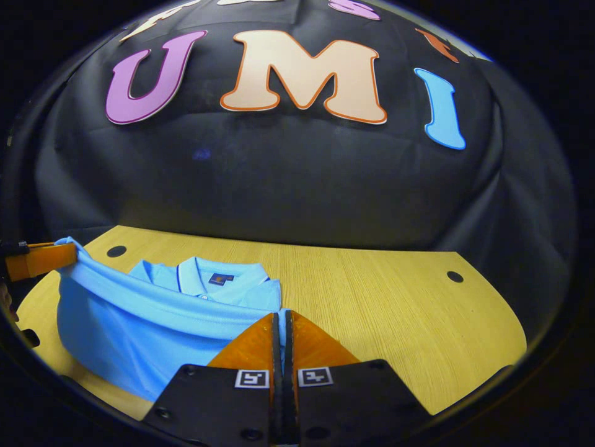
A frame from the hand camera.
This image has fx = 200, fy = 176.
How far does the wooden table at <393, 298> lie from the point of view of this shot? 0.301m
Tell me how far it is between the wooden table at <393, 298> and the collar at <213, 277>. 0.321m
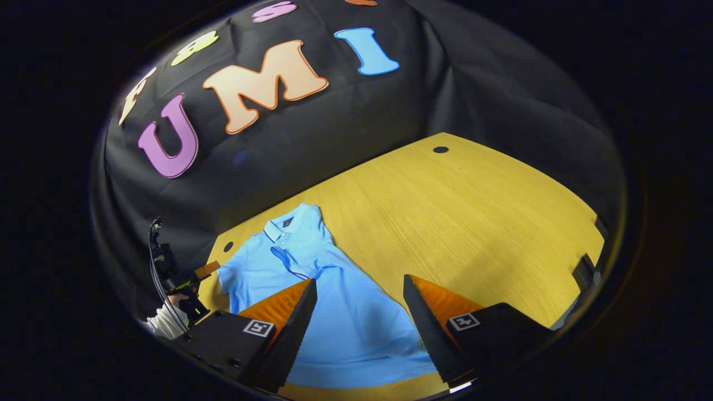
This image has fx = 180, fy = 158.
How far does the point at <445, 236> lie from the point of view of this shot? 0.300m
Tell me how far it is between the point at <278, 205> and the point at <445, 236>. 0.542m
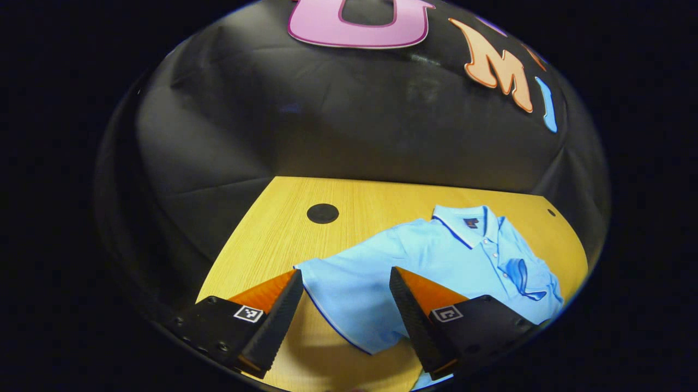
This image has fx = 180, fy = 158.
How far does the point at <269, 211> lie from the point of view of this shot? 0.246m
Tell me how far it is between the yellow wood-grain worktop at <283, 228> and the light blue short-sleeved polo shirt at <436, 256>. 0.201m
